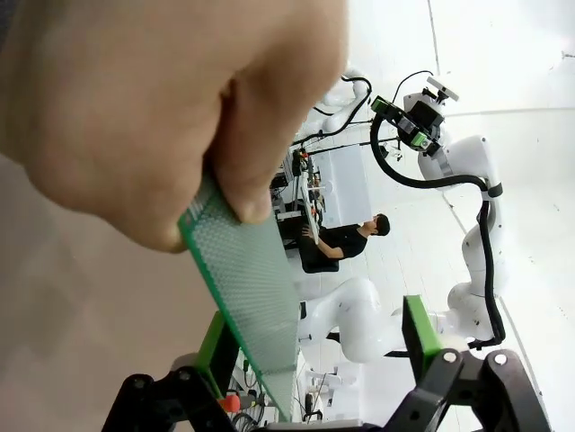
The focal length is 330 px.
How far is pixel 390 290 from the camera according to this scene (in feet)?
11.850

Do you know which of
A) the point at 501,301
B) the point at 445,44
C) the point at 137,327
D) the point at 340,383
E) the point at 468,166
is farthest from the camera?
the point at 445,44

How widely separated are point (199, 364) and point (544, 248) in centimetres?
479.4

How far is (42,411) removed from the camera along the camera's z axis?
0.152m

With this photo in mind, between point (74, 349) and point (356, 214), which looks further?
point (356, 214)

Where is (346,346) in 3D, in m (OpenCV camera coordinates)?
(0.136, 0.295, 0.717)

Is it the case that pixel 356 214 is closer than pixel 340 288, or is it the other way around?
pixel 340 288

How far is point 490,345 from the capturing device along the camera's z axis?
2.249 ft

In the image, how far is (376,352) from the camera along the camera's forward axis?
0.699m

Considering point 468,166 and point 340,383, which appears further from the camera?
point 340,383

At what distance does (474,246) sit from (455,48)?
3796 millimetres

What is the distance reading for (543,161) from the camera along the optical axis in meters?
3.975

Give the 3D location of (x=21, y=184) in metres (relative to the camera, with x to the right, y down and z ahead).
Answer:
(-0.191, -0.026, 0.176)

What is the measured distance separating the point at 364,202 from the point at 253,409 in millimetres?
1896

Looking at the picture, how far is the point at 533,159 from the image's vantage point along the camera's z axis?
13.104ft

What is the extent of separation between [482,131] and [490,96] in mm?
527

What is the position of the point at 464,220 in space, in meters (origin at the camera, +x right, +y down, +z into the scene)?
(2.471, 0.002, 4.101)

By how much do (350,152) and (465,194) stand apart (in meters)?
3.031

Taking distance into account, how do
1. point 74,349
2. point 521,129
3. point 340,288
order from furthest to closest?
point 521,129, point 340,288, point 74,349

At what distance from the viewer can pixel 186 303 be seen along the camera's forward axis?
0.397m

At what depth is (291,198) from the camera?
2.703 metres

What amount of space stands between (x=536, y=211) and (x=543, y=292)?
5.230ft

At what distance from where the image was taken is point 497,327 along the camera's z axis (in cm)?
62.3
